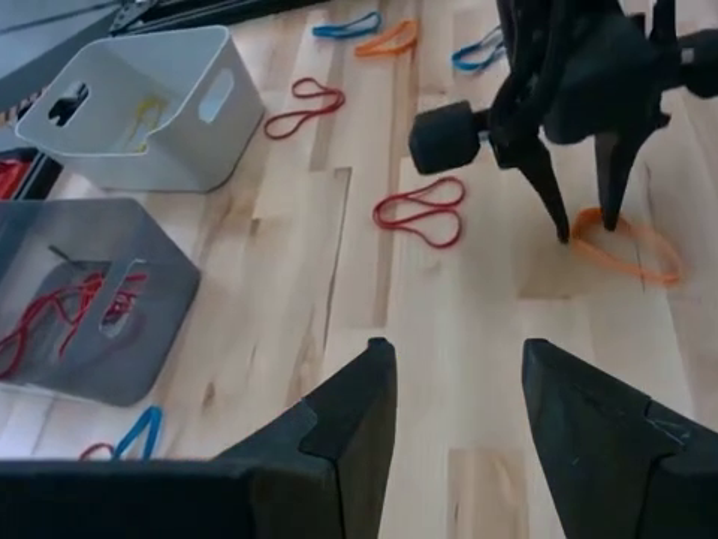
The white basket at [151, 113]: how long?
8.8 inches
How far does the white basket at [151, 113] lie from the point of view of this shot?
21.3 inches
